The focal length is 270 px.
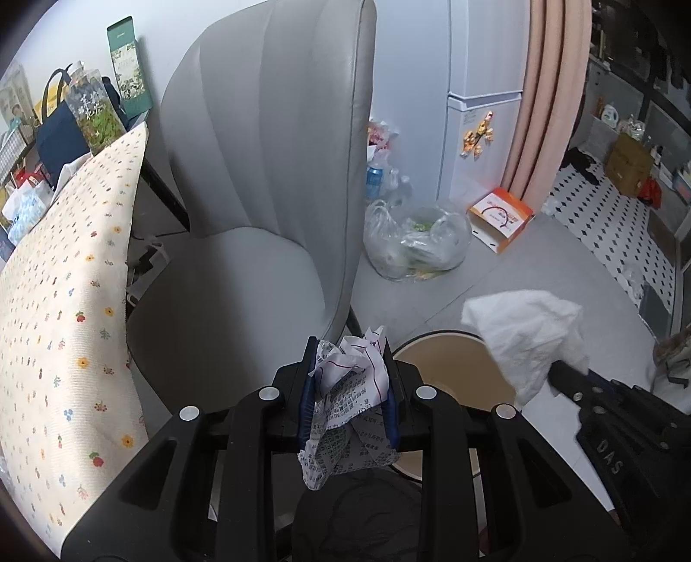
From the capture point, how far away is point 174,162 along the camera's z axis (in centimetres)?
43.1

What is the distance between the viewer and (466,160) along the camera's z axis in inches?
29.84

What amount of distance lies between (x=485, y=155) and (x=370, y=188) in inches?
17.84

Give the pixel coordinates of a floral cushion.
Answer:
(69,303)

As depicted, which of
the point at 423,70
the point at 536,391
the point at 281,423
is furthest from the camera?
the point at 423,70

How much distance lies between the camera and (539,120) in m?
0.680

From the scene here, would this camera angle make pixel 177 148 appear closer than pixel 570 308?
No

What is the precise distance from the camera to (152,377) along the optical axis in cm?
37.5

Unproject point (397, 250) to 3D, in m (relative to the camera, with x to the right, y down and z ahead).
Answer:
(0.167, -0.085, 0.842)

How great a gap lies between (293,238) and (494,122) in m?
0.789

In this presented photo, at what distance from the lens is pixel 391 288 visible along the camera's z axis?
0.929m

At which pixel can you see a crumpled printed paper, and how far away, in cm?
(350, 398), 8.5 cm

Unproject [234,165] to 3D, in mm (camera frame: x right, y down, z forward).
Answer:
(-213, -214, 450)

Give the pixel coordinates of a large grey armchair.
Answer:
(277, 182)

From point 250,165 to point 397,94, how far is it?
618 millimetres

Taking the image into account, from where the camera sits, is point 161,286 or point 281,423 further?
point 161,286

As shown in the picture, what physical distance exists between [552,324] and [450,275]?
841mm

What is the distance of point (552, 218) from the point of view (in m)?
1.046

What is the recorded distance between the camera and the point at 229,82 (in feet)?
1.106

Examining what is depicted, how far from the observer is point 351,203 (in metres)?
0.275
